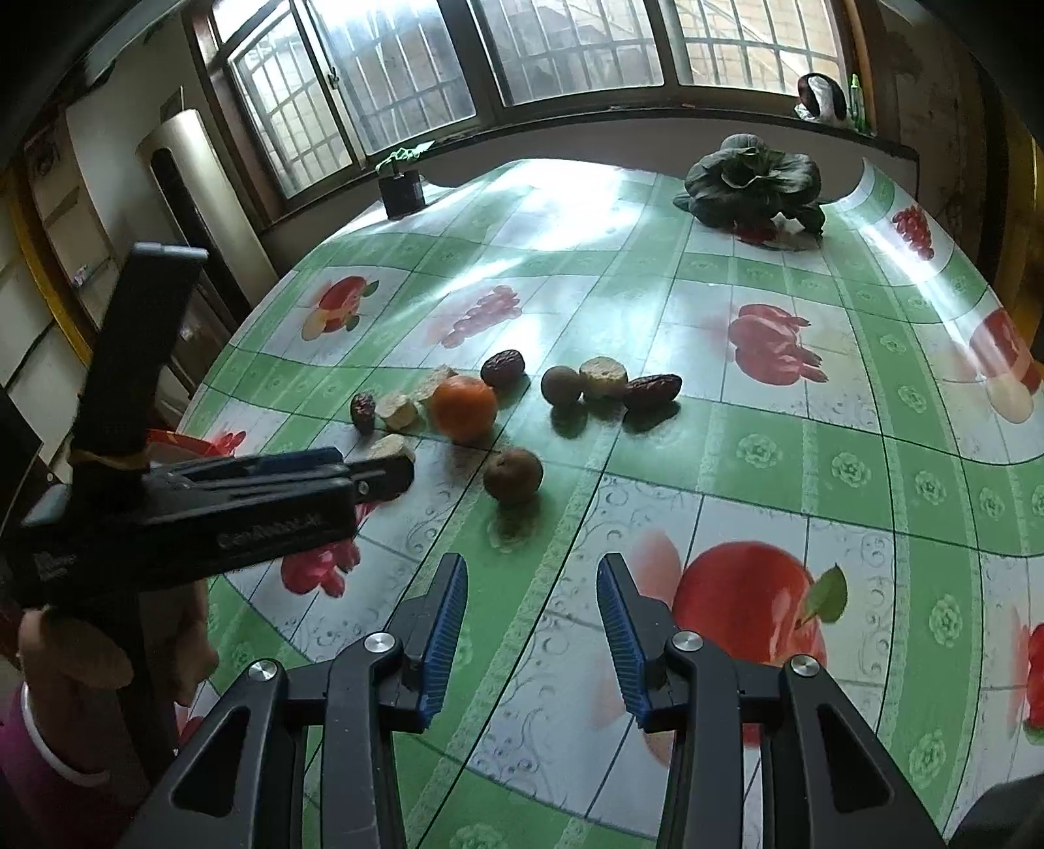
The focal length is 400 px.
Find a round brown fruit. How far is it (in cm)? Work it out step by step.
Location: (513, 475)
Edge pixels: (496, 499), (531, 452)
Size in the image = sqrt((531 - 496)**2 + (499 - 452)**2) = 59 px
Physical size ~ 2.5 cm
Distance from the camera = focal length * physical size / size in the image = 400 * 2.5 / 59 = 16.9 cm
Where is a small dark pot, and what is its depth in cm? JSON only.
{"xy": [400, 192], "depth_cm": 44.0}
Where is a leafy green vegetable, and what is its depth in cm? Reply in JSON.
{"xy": [748, 181], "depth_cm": 29.1}
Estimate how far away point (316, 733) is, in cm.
12.9
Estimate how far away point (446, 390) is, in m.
0.202
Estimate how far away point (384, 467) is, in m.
0.173
